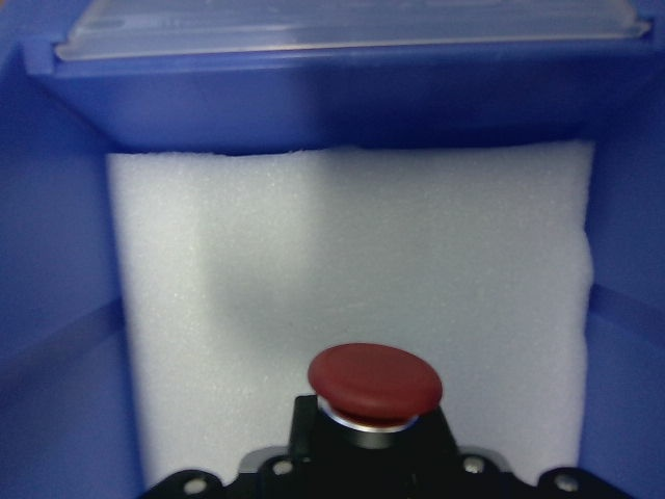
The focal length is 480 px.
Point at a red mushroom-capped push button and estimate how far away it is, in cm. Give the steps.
Location: (377, 385)
Edges: (312, 384), (442, 384)
Apparent size = 442 − 312 = 130 px
Actual size ≈ 3.4 cm
Distance = focal length × actual size / apparent size = 480 × 3.4 / 130 = 12.6 cm
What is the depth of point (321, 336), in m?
0.180
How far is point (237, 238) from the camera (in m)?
0.174
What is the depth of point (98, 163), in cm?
16.3
